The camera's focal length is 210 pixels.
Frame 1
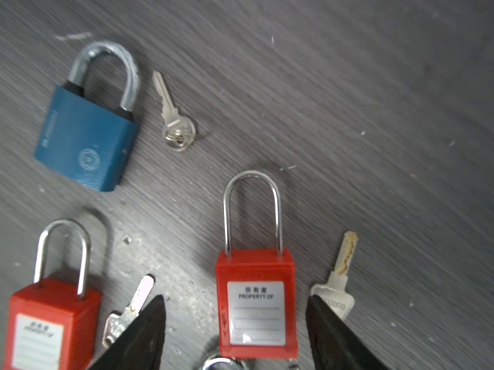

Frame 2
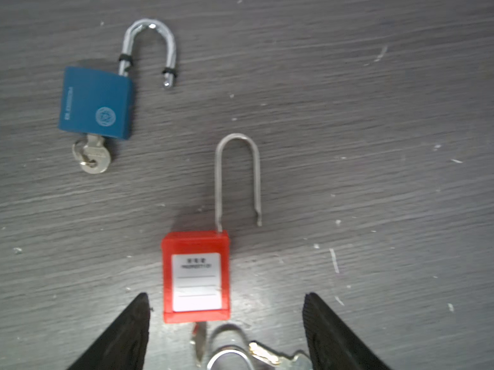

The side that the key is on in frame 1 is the right.
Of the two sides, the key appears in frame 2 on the left.
